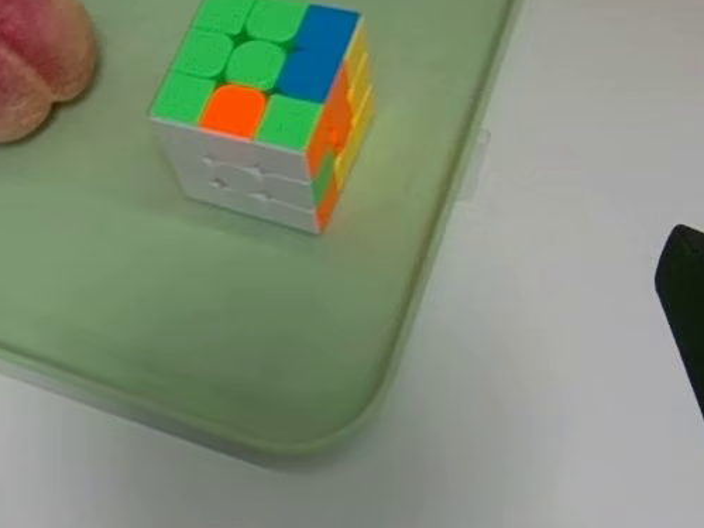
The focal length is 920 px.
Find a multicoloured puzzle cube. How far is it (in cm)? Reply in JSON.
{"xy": [267, 105], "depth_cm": 28.8}
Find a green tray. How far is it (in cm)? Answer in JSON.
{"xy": [216, 321], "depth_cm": 32.4}
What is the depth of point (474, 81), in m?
0.342
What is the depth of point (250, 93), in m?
0.291
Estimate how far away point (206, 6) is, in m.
0.309
